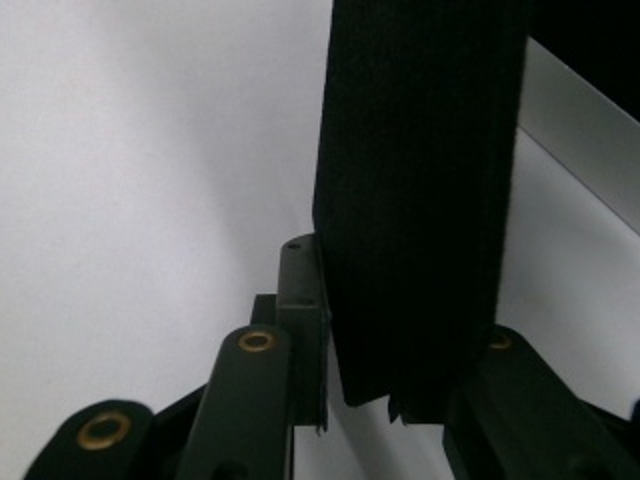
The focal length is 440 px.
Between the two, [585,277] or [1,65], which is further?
[1,65]

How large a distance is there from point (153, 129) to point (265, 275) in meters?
0.060

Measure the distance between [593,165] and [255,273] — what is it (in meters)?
0.100

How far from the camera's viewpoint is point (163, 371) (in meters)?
0.110

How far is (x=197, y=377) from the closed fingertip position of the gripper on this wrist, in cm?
4.7

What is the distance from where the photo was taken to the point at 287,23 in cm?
14.7

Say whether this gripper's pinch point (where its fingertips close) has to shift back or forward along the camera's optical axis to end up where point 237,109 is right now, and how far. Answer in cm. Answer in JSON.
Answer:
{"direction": "forward", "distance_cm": 2.3}

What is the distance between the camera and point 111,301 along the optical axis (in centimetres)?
11.6

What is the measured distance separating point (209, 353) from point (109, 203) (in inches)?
2.14

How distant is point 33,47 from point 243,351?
0.477ft

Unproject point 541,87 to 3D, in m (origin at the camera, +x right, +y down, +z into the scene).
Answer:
(0.067, -0.047, 0.133)

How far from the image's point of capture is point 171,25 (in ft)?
0.486

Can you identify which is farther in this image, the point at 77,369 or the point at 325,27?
the point at 325,27

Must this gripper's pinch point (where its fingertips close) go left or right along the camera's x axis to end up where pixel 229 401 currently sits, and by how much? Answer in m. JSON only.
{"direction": "left", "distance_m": 0.018}

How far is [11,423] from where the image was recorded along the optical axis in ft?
0.353

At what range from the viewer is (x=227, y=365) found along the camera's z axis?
0.210 feet

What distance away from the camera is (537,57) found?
136 millimetres

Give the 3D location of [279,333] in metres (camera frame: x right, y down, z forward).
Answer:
(-0.007, 0.015, 0.072)

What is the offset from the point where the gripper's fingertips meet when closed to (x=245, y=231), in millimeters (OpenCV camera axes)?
(-27, -9, 9)

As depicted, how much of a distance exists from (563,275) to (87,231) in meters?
0.131

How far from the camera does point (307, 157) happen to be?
0.422 feet

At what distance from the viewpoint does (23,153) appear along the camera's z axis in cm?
13.3

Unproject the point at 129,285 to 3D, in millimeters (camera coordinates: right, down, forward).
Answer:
(-52, 12, 118)

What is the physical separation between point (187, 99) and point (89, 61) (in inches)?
1.55

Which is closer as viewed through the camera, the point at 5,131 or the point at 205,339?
the point at 205,339
